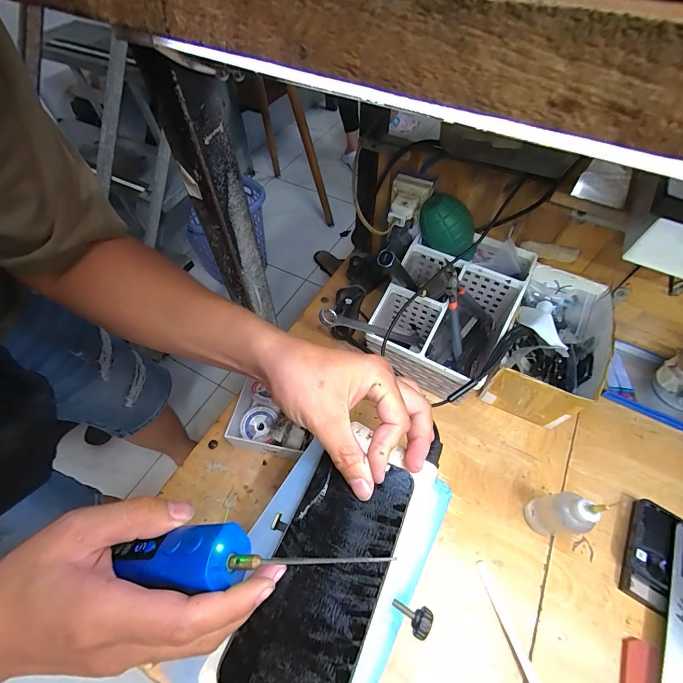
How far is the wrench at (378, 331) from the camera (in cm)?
42.9
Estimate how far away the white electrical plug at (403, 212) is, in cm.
43.2
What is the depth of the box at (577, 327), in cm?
42.8
